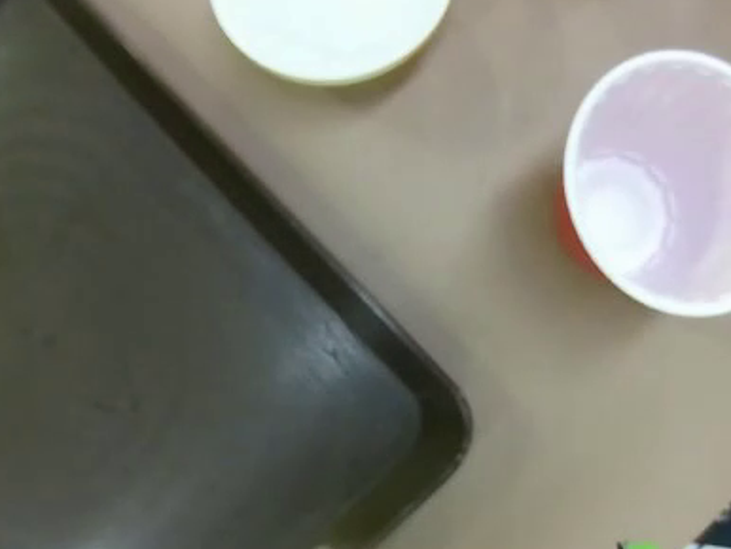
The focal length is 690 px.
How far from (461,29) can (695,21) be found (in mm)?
129

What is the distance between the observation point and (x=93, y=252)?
31.9cm

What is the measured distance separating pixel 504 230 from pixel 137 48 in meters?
0.208

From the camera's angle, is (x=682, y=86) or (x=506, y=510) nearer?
(x=682, y=86)

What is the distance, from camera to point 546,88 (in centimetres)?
32.7

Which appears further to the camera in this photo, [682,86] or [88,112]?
[88,112]

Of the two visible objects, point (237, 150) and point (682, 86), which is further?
point (237, 150)

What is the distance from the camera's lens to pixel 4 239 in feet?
1.046

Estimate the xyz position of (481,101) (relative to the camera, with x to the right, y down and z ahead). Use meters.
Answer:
(0.057, -0.086, 0.329)

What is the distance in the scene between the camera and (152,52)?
33.1 cm

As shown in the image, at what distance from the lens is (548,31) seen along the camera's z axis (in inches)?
12.84

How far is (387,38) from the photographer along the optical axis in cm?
28.4

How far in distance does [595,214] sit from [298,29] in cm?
16.0

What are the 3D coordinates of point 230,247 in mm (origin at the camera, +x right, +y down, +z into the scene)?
(-64, -13, 319)

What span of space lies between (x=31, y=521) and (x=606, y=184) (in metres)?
0.339

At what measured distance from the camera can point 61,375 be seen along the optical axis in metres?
0.319

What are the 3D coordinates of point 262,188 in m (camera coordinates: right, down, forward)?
(-0.046, -0.039, 0.305)

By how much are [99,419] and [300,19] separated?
0.696ft

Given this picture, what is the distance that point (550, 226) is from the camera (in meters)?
0.328

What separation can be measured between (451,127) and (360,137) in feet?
0.147

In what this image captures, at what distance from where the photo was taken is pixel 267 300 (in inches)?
12.58
